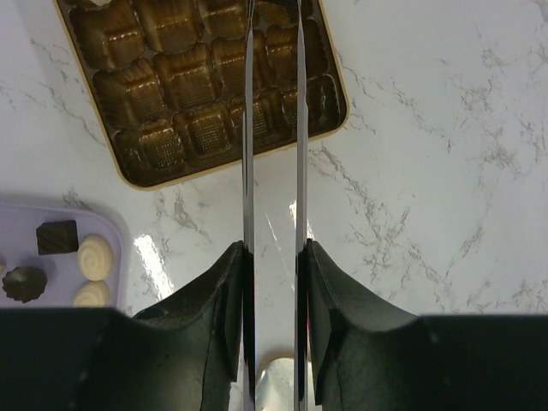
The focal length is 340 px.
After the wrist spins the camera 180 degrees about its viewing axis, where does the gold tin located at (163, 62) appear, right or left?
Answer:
Right.
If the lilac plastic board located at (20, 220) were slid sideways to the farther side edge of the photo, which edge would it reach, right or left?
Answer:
Right.
